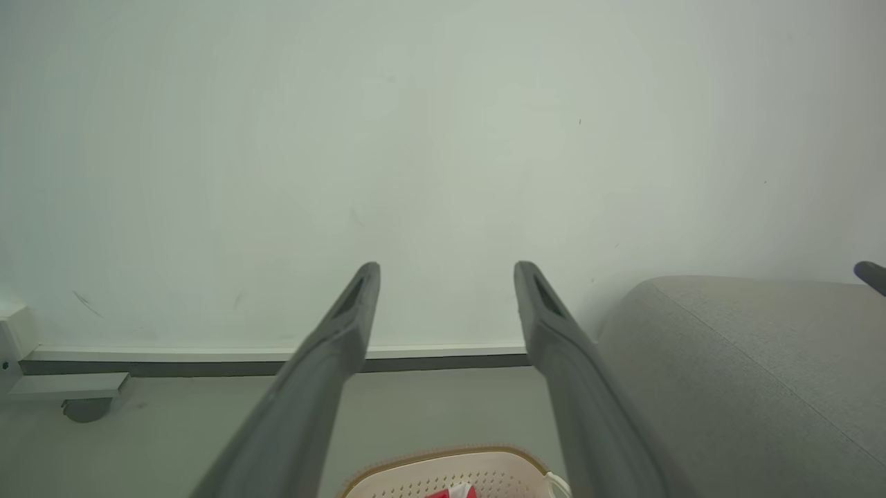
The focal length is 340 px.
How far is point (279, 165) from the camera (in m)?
0.534
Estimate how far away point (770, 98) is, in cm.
68.1
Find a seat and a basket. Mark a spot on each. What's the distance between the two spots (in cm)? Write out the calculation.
Seat: at (747, 374), depth ≈ 46.8 cm
Basket: at (443, 467), depth ≈ 47.0 cm
Gap in the image plane ≈ 45.8 cm
Depth gap = 47.0 - 46.8 = 0.2 cm
Distance = √(gap in the image plane² + depth gap²) = √(45.8² + 0.2²) = 45.8 cm
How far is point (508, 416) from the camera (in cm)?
70.3
